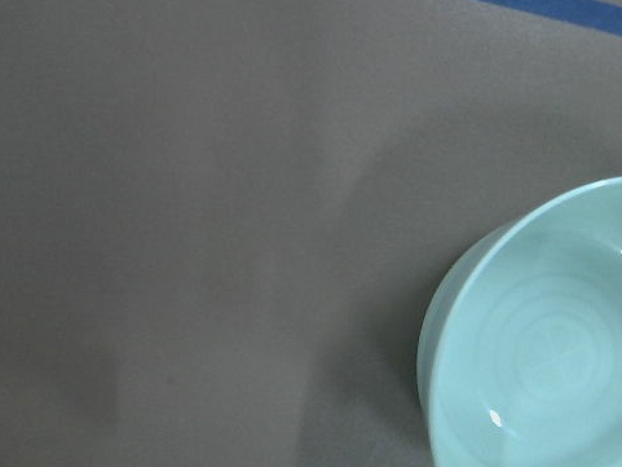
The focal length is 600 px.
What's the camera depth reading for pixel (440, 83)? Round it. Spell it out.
Eight inches
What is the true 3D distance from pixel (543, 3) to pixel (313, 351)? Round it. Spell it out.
Five inches
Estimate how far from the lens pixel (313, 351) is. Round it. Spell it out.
Eight inches
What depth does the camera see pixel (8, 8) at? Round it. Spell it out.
Seven inches
